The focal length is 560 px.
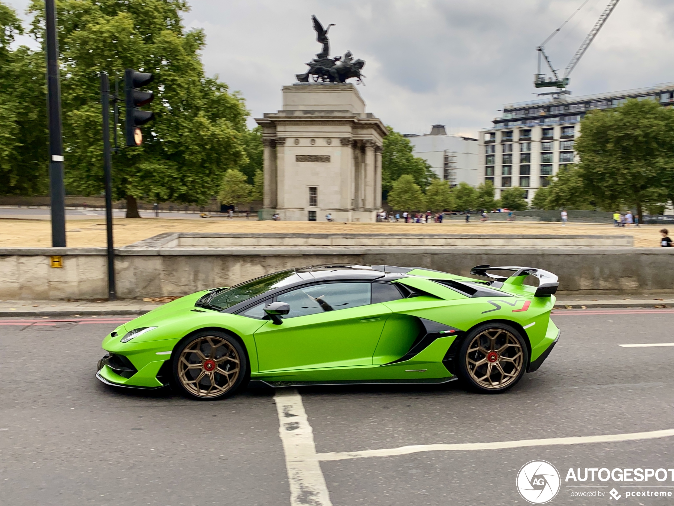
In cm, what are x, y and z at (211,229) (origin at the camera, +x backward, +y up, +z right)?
(-2771, 114, -625)

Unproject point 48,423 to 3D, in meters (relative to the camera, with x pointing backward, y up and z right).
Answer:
(-4.77, -1.46, -2.47)

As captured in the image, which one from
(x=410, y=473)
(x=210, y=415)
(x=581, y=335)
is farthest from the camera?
(x=581, y=335)

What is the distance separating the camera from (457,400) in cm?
553

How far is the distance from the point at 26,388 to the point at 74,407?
37.1 inches

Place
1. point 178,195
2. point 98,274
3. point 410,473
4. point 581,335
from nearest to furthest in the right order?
point 410,473
point 581,335
point 98,274
point 178,195

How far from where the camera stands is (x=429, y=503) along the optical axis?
139 inches

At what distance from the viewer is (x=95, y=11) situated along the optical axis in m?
34.1

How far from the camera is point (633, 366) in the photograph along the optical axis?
686cm

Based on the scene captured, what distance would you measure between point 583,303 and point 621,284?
5.71 feet

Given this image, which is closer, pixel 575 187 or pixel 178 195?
pixel 178 195

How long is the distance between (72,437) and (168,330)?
3.96 ft

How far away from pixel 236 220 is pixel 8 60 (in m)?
23.4

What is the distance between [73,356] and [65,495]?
3847 millimetres

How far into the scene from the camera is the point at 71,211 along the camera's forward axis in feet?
244

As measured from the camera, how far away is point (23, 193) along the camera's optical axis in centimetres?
3912

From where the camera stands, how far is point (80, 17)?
113 feet

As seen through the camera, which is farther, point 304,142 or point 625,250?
point 304,142

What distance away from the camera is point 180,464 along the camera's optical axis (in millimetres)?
4031

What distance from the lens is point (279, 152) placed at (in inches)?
2231

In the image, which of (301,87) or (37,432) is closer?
(37,432)

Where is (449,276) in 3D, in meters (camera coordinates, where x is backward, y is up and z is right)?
(-6.32, -0.27, 1.27)

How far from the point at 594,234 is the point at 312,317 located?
24217mm
